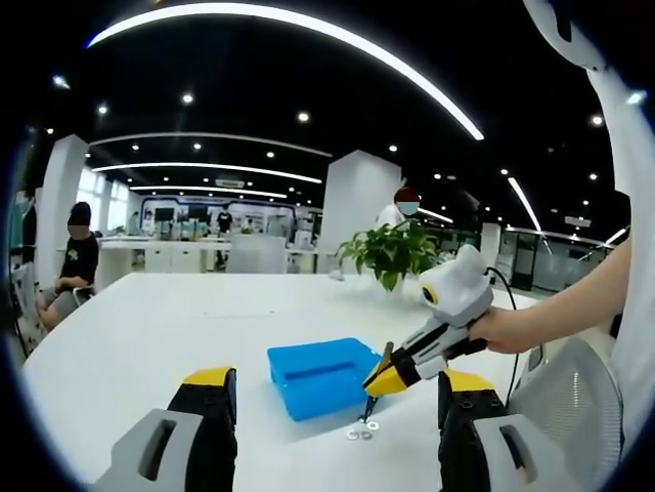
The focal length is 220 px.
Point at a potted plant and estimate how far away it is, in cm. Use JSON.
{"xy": [394, 251], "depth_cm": 72.7}
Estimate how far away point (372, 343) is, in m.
0.487
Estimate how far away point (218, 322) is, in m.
0.479
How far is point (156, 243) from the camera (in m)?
1.942
